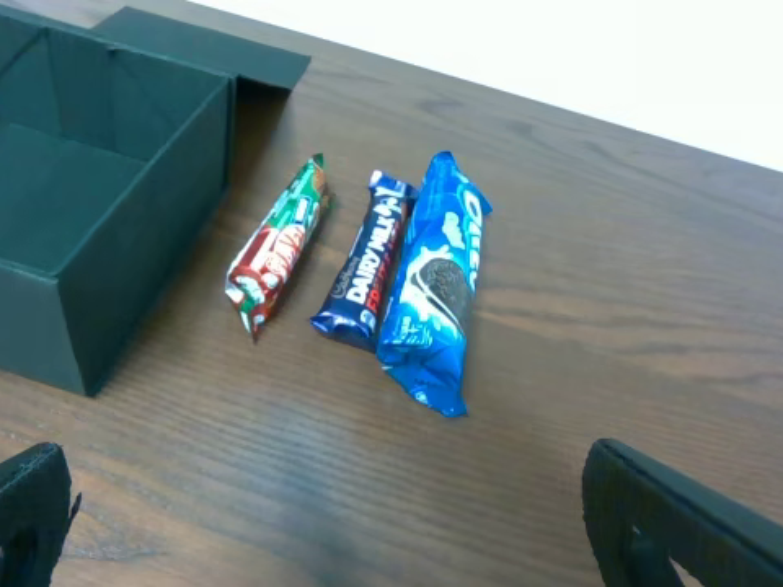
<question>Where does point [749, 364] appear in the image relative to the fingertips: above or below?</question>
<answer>Above.</answer>
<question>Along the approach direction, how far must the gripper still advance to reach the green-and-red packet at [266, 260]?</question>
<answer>19.5 cm.</answer>
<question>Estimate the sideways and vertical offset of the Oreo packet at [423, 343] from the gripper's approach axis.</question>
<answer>4.8 cm to the right; 5.3 cm down.</answer>
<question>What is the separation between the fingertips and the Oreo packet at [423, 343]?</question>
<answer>16.0 cm.</answer>
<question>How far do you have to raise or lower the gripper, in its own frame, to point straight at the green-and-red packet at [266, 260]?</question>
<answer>3.2 cm down.</answer>
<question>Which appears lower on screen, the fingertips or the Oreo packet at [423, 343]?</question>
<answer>The fingertips.</answer>
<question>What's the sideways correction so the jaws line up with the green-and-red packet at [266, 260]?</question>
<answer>2.9 cm to the left.</answer>
